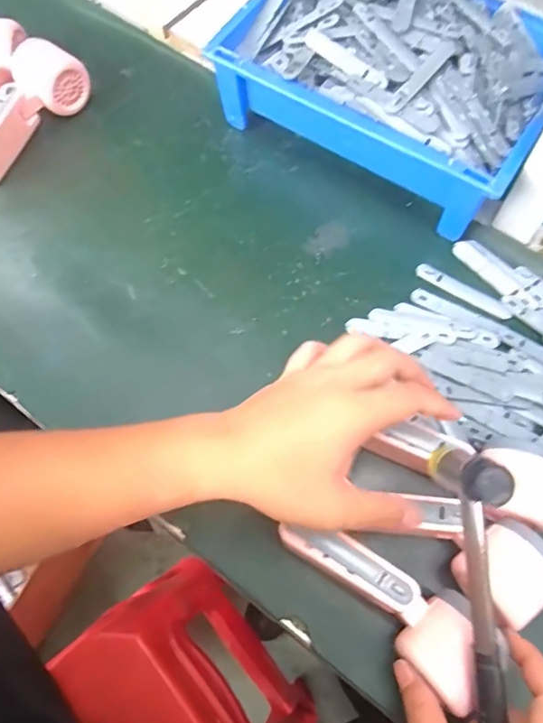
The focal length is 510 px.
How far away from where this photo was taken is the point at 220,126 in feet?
1.805

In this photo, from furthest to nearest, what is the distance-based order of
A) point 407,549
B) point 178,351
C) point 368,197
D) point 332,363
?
point 368,197 → point 178,351 → point 407,549 → point 332,363

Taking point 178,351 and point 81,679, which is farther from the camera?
point 81,679

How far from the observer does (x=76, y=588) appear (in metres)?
1.056

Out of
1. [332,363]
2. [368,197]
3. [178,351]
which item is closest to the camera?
[332,363]

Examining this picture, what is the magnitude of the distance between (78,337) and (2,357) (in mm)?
66

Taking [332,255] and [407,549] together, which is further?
[332,255]

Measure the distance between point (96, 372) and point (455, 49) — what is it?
0.437m

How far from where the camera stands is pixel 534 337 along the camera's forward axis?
44.2cm

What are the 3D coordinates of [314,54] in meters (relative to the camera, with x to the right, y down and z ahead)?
(0.041, -0.288, 0.476)

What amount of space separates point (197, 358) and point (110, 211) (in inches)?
7.31

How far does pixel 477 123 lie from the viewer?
1.436ft

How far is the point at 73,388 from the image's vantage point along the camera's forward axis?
44.9 cm

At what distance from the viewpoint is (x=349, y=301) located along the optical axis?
468 millimetres

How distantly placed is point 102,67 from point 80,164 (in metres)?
0.142

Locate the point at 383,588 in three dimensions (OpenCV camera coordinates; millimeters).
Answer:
(74, 150, 329)

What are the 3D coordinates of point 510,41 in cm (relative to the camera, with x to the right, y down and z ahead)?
(22.1, -29.7, 46.1)

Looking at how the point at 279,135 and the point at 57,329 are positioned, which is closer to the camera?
the point at 57,329

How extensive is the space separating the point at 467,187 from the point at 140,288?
0.306 metres

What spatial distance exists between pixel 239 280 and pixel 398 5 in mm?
298

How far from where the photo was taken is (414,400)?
1.051ft

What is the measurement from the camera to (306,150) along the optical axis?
21.32 inches

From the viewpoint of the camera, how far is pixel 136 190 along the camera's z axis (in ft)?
1.713
